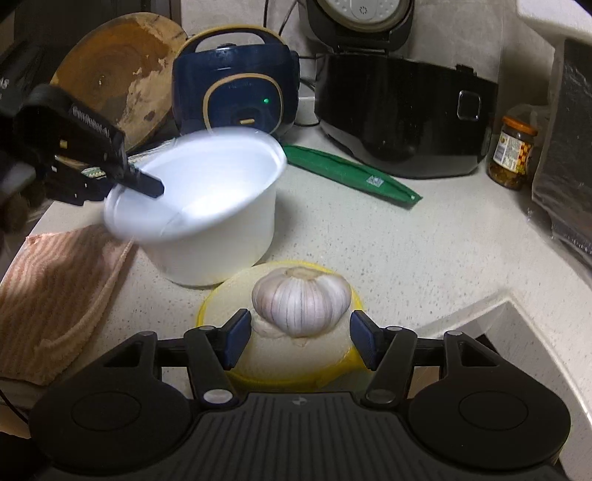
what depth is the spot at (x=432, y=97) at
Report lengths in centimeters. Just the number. 28.1
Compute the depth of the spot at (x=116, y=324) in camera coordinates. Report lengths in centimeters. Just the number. 17.6
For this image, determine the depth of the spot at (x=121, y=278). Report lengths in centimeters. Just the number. 21.5
